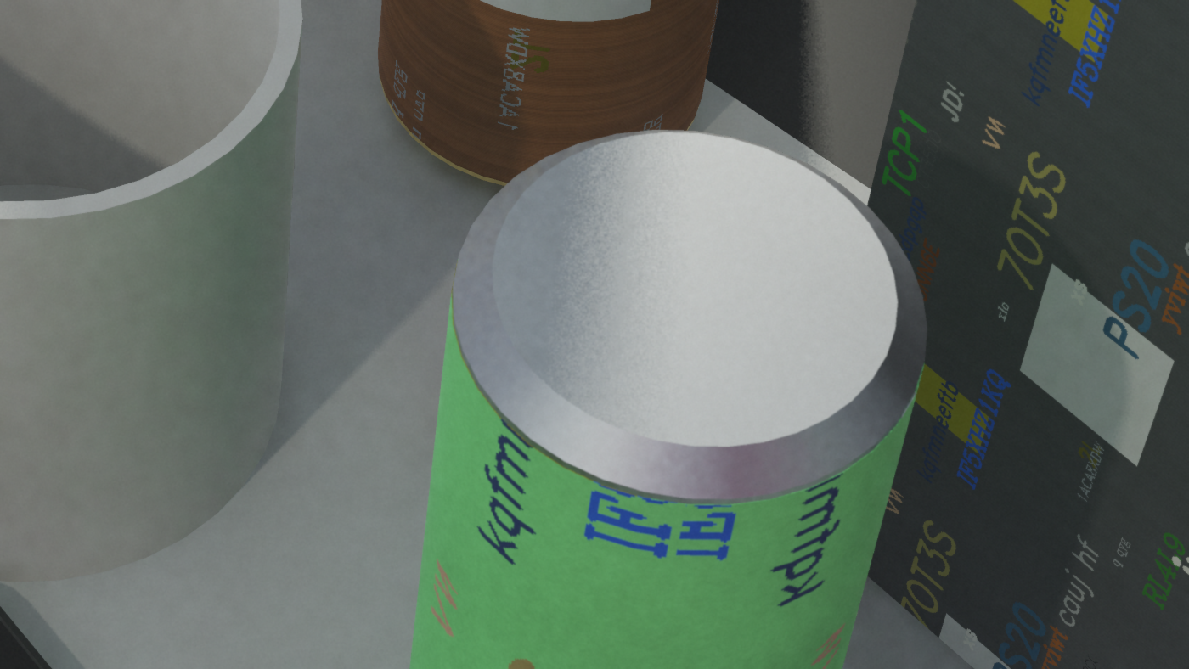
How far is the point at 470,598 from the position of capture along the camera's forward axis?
0.432 meters

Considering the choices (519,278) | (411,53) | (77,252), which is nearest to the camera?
(519,278)

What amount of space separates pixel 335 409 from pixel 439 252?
0.036 metres

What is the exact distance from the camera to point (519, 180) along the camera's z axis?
42.3cm

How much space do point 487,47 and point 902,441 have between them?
169 millimetres

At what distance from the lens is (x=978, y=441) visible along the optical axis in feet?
1.693

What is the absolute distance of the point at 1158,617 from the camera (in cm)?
50.6

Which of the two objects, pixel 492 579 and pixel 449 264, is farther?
pixel 449 264

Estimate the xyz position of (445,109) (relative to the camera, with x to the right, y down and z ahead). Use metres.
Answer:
(-0.023, -0.035, 0.585)

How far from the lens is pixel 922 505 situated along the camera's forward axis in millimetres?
535

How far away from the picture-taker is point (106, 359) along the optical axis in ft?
1.657

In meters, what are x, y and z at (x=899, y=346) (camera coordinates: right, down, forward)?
(0.034, 0.001, 0.411)

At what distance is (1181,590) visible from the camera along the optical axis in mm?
499

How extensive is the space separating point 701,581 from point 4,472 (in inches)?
5.67

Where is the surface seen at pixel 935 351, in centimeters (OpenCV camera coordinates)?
(4.7, 0.2, 51.3)

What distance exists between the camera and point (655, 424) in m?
0.400

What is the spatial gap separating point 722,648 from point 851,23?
0.227 m

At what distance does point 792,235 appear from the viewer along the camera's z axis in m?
0.418

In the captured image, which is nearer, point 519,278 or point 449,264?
point 519,278

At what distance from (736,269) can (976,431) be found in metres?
0.109

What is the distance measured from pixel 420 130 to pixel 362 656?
0.316 feet

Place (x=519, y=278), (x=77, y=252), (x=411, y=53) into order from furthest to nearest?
1. (x=411, y=53)
2. (x=77, y=252)
3. (x=519, y=278)

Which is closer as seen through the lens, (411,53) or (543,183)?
(543,183)
